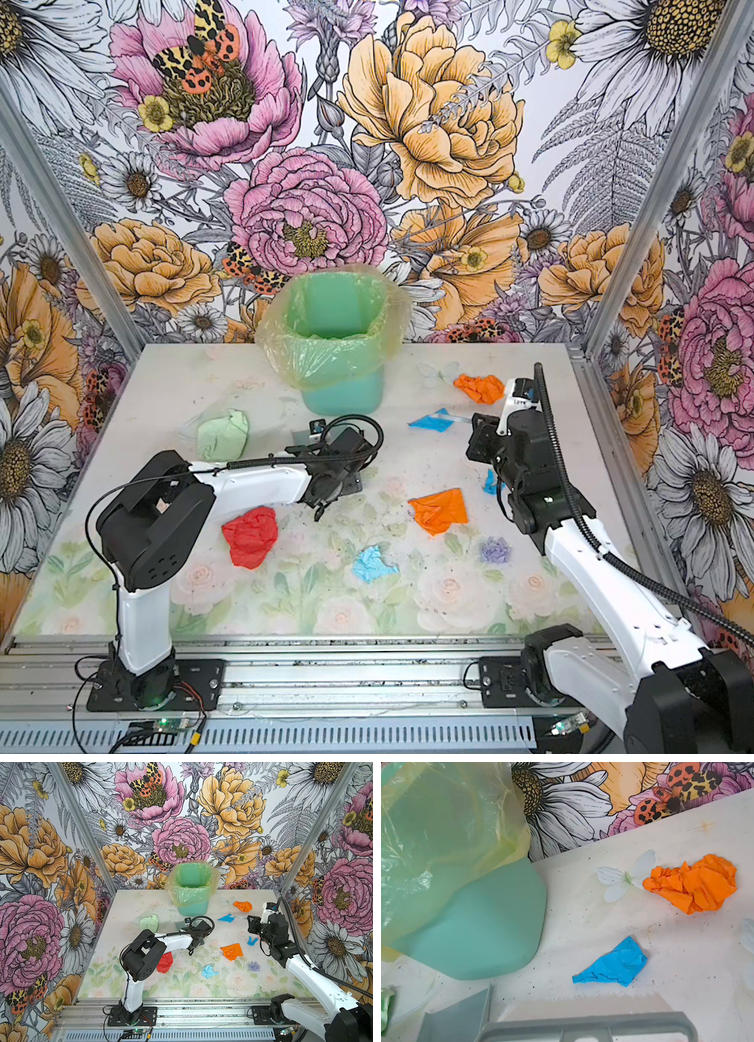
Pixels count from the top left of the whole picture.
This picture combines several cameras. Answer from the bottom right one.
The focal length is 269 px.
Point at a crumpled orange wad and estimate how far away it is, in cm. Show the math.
Pixel: (690, 884)
Edges: (686, 861), (698, 912)
Apparent size = √((698 - 686)² + (912 - 861)²) = 52 px
True size ≈ 7.2 cm
Depth = focal length × true size / apparent size = 269 × 7.2 / 52 = 37.2 cm
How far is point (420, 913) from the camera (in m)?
0.267
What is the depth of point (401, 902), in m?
0.249
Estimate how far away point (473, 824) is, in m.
0.285
